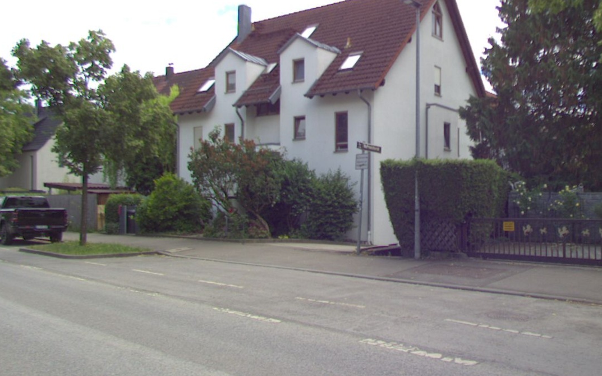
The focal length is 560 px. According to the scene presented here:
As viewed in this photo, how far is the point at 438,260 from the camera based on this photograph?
12.9 meters

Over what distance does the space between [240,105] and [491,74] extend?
11625 millimetres

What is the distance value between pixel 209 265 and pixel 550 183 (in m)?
11.1

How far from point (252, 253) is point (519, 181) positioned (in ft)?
28.8

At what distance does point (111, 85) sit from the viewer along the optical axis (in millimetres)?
19555

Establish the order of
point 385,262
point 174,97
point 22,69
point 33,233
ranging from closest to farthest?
point 385,262 < point 22,69 < point 33,233 < point 174,97

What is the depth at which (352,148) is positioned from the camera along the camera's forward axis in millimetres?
22485

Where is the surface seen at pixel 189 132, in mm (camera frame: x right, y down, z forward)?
(-5421, -2700, 29168)

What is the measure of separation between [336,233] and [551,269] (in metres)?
11.1

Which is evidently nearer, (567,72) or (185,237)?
(567,72)

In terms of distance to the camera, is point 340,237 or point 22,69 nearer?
point 22,69

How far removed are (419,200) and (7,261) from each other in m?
11.6

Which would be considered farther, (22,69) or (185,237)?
(185,237)

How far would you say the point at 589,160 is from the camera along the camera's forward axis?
59.1 ft

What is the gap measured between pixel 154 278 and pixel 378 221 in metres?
11.4

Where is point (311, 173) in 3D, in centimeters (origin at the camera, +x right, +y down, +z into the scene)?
(46, -55, 2202)

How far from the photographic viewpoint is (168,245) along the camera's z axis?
21047 mm

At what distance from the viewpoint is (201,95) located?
29.1 meters

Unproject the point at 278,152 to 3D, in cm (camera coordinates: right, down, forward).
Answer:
(-91, -153, 2498)

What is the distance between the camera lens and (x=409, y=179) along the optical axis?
13.4m

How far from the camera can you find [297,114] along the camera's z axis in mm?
24432

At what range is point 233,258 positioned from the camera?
16.2 metres

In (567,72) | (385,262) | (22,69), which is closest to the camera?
(385,262)
